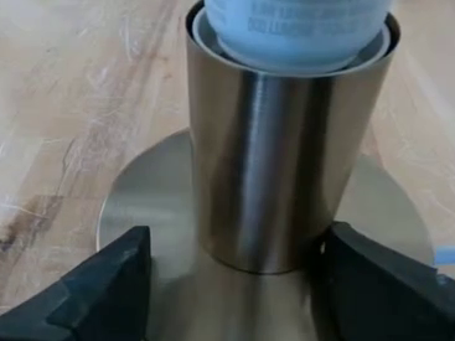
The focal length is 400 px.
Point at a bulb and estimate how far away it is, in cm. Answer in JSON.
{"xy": [295, 8], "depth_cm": 5.9}
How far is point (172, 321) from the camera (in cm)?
9.5
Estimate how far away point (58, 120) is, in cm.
16.8
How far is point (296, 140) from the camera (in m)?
0.07
